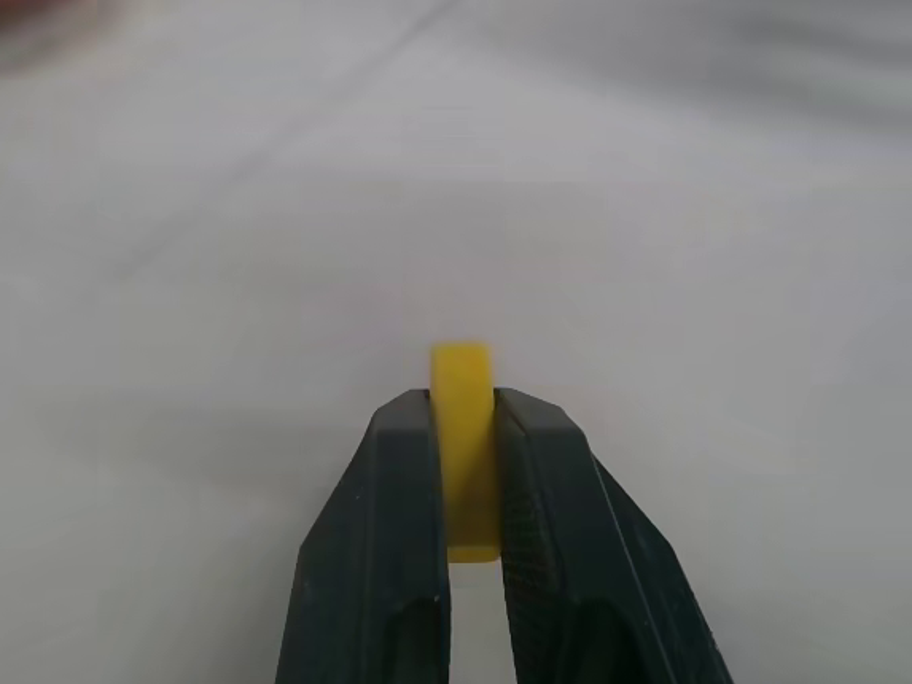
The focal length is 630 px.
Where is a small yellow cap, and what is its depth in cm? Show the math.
Location: (463, 438)
Opposite edges: (460, 342), (468, 561)
Span in the image = sqrt((468 - 460)^2 + (561 - 342)^2) = 219 px
Actual span ≈ 3.1 cm
Distance = focal length * actual span / span in the image = 630 * 3.1 / 219 = 8.9 cm
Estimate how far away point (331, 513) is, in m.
0.069
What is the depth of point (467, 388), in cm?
9.1
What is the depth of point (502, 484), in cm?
8.3
